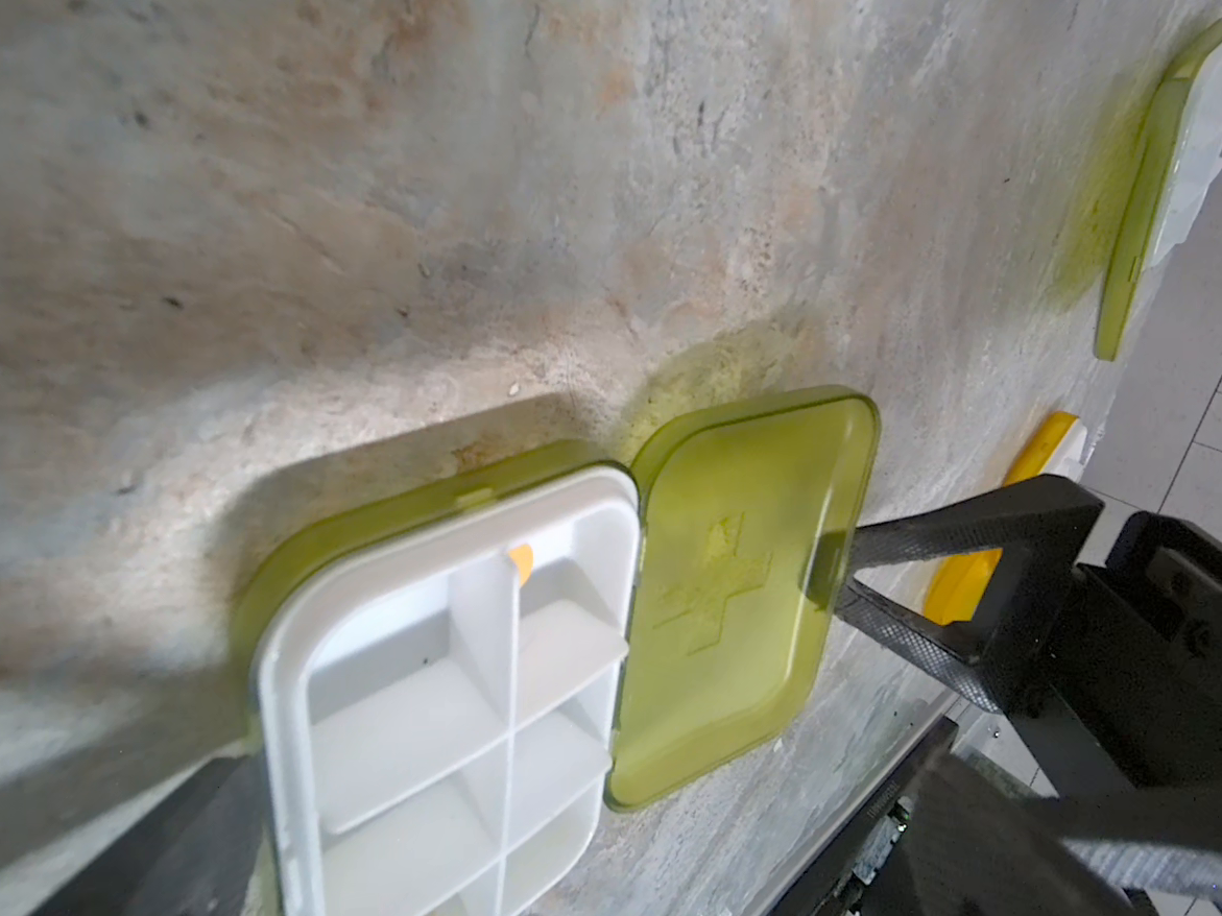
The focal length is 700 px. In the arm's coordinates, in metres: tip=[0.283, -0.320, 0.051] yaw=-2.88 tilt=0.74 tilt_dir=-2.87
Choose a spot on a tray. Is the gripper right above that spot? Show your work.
Tray: pixel (434, 699)
Where the gripper would land: (492, 678)
Gap right in the image ≈ -0.006 m
Gap up in the image ≈ -0.005 m
Image right, in the arm's axes = (cos(yaw), sin(yaw)) = (cos(-2.88), sin(-2.88)) = (-0.966, -0.259)
Image up, in the arm's axes = (-sin(yaw), cos(yaw)) = (0.259, -0.966)
Move = gap right × image right + gap up × image up = -0.006 × (-0.966, -0.259) + (-0.005) × (0.259, -0.966) = (0.005, 0.006) m
Target = tip + move = (0.283, -0.320) + (0.005, 0.006) = (0.288, -0.314) m
Length of the move = √(0.005² + 0.006²) = 0.008 m
Lined up (within 0.02 m)? 0.008 < 0.02, so yes
